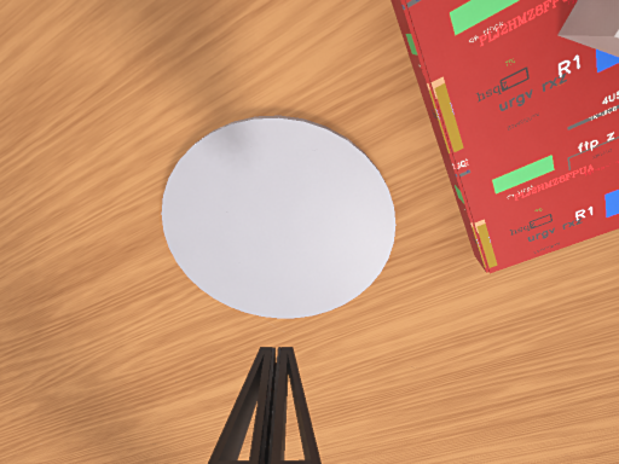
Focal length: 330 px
[request] In your own frame, how far and which ways do you need to move to touch the spot at (541, 361)? Use a full sentence.
[reply] I can touch the spot at (541, 361) with my fingertips by moving 5.5 inches to the right, 3.2 inches down and 2.3 inches forward.
[request] According to the camera on the gripper, do we move up or down to point at the coaster near (278, 216)? Use a full sentence.
[reply] For pointing at the coaster near (278, 216), the required shift in the wrist image is up.
[request] How big a vertical shift, in the gripper frame, aims the gripper at the spot at (613, 106)? Use a full sentence.
[reply] The vertical component of the spot at (613, 106)'s offset from the gripper axis, in the wrist image, is 2.2 inches up.
[request] how much distance between gripper fingers and the spot at (185, 311)
Use a full sentence.
[reply] From the end effector fingertips to the spot at (185, 311) it is 3.7 inches.
[request] gripper has to go right for the spot at (613, 106)? (Y/N)
[reply] Y.
[request] Forward distance along the tool axis, fingertips to the spot at (613, 106)? Use a full sentence.
[reply] To be level with the spot at (613, 106), the gripper must still advance 1.8 inches.
